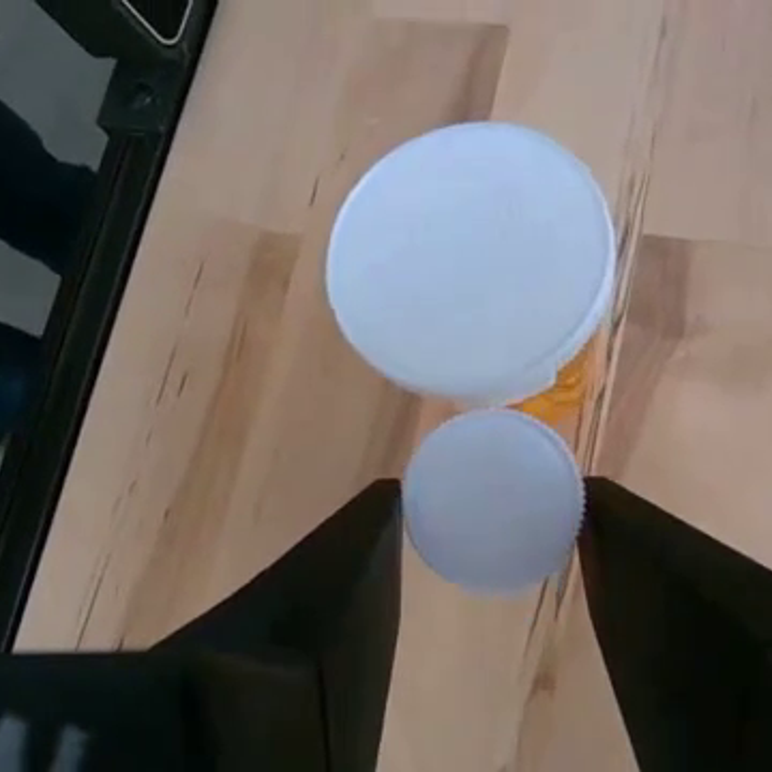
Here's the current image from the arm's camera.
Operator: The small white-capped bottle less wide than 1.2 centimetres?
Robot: Nope
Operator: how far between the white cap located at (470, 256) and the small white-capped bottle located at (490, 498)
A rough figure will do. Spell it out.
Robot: Three centimetres
